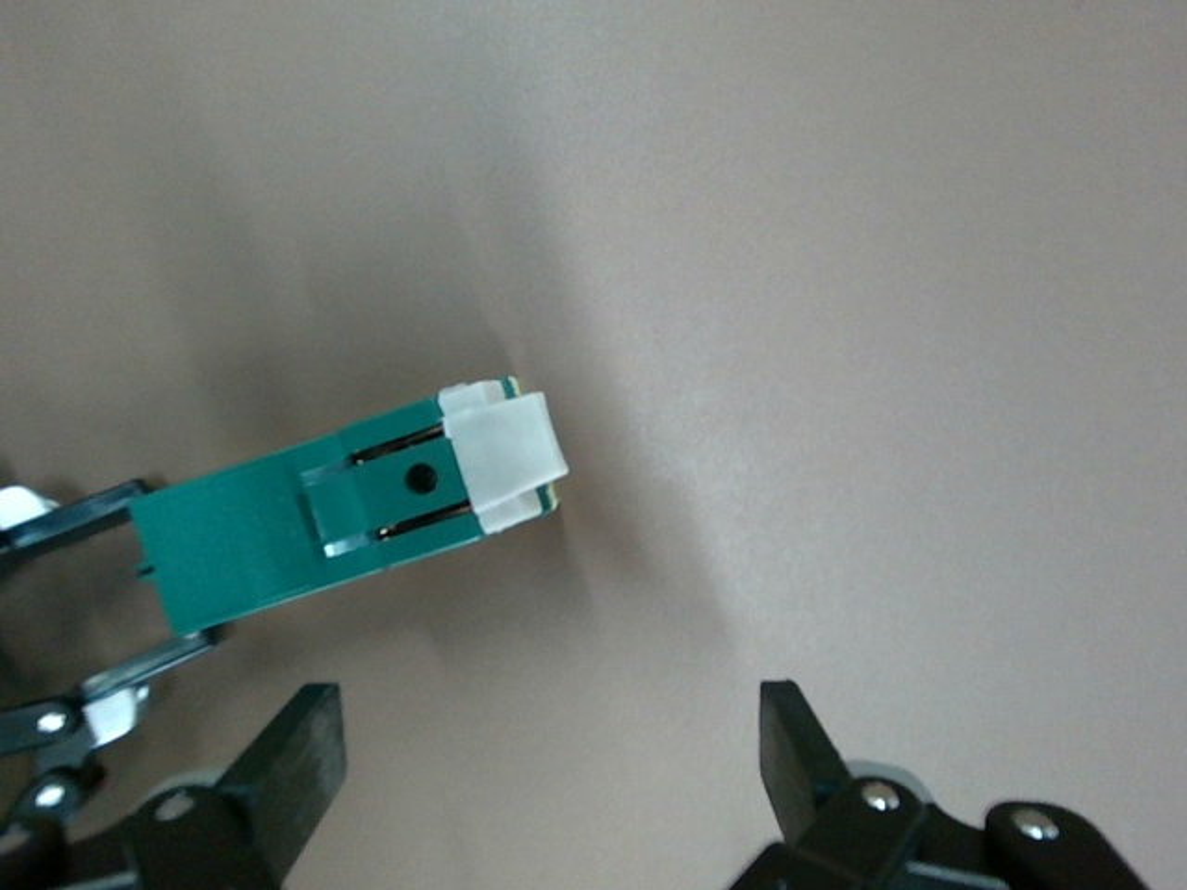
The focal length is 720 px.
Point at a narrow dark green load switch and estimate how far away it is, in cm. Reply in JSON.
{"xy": [455, 468], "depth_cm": 19.4}
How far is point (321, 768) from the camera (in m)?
0.14
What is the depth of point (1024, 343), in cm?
24.2
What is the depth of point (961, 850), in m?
0.10
